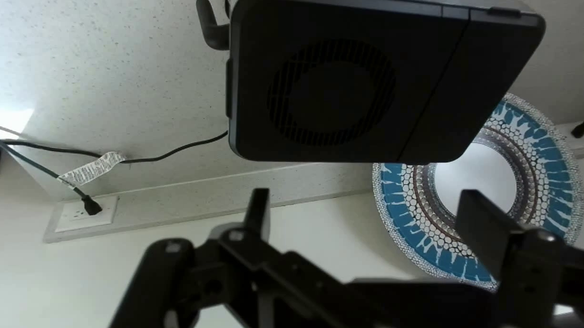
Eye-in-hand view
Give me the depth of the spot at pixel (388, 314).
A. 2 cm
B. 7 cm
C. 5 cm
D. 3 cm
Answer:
B. 7 cm
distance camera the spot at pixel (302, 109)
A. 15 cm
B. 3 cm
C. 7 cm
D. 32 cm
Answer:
D. 32 cm
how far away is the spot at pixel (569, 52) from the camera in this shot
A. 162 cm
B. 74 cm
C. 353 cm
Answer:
B. 74 cm
